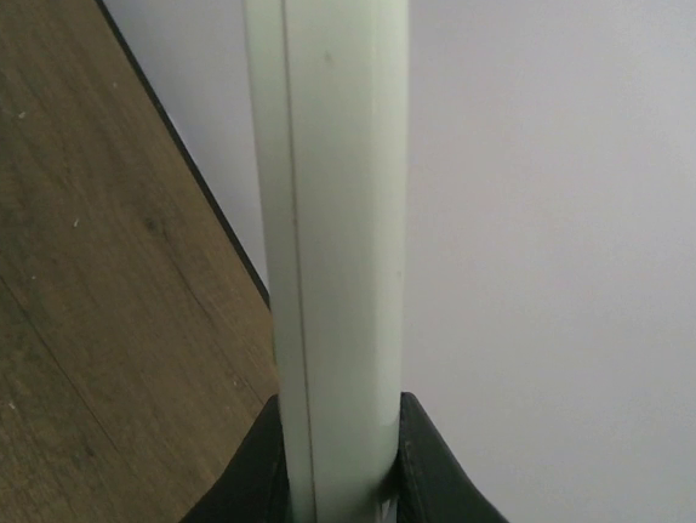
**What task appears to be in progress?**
The gripper appears to be holding or grasping a long, pale object, though the wider purpose is unclear.

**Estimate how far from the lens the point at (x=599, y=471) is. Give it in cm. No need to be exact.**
47 centimeters

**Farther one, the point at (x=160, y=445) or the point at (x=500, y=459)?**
The point at (x=500, y=459)

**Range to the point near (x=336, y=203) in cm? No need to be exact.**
5 centimeters

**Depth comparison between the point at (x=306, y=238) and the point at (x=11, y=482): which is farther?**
The point at (x=11, y=482)

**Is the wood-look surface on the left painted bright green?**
No, it is brown.

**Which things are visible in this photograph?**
A long pale object, dark gripper fingers, a brown wood-look surface and a plain light-coloured surface.

